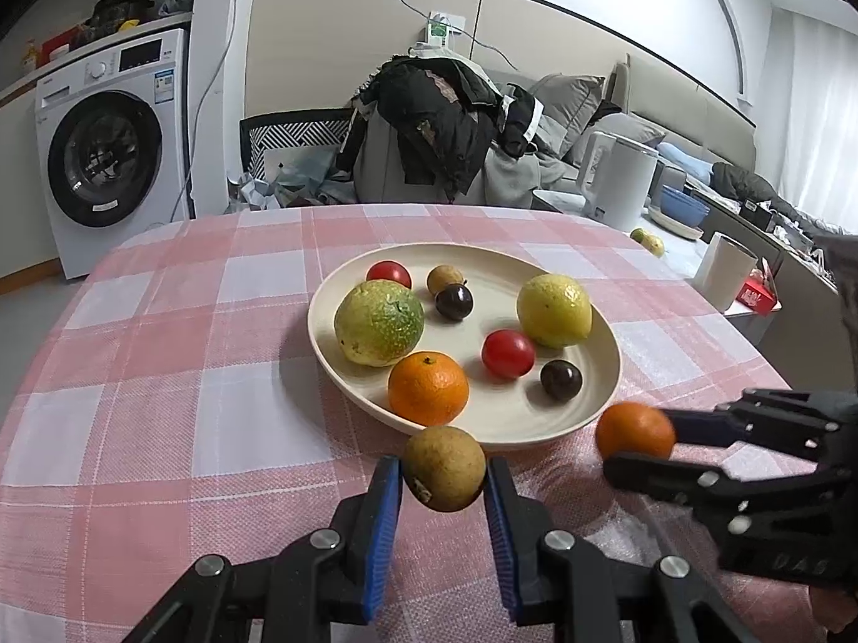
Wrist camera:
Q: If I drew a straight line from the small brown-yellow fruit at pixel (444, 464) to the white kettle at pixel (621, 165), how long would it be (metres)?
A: 0.871 m.
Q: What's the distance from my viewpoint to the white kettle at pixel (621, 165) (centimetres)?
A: 71.4 cm.
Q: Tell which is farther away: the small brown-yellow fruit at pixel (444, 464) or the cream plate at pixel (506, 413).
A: The cream plate.
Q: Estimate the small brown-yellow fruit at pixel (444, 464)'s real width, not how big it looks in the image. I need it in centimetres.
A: 2.6 cm.
